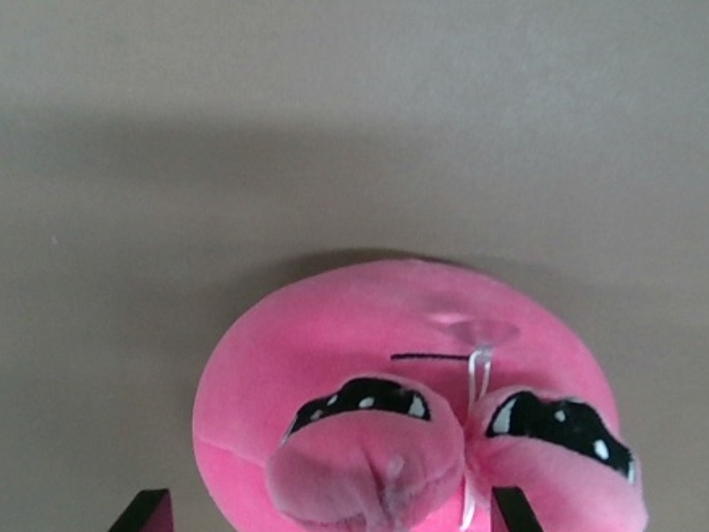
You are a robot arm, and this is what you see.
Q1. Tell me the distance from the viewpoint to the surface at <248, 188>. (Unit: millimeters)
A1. 318

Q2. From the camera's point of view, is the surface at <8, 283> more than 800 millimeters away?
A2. no

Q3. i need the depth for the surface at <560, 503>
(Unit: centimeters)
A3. 18.4

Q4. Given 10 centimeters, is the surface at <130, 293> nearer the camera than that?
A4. no

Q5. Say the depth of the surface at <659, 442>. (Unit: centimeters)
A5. 34.6

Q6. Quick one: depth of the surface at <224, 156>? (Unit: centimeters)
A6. 31.5

